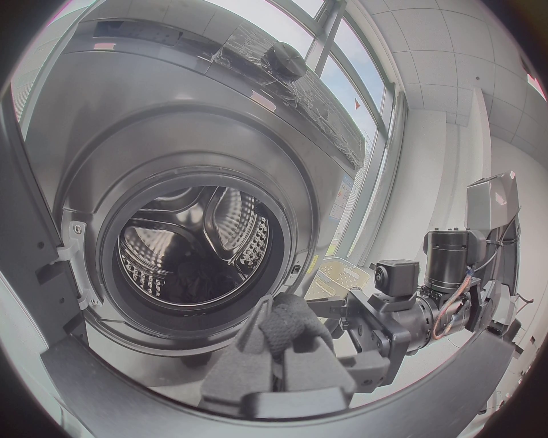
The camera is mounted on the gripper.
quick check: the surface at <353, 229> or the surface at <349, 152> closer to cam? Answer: surface at <349, 152>
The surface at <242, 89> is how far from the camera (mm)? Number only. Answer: 135
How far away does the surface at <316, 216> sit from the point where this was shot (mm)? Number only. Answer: 298
